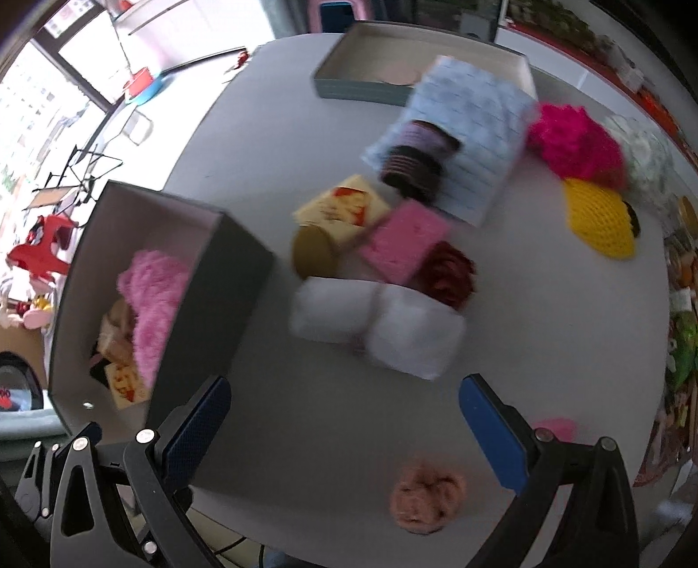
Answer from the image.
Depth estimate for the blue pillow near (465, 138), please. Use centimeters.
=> 22.2 cm
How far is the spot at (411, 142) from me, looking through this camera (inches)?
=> 7.6 in
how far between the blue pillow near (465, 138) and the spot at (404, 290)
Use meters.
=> 0.172 m
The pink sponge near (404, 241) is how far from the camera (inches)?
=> 8.0 in
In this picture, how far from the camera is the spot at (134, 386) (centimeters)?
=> 20.0 cm
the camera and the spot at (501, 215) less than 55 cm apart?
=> yes
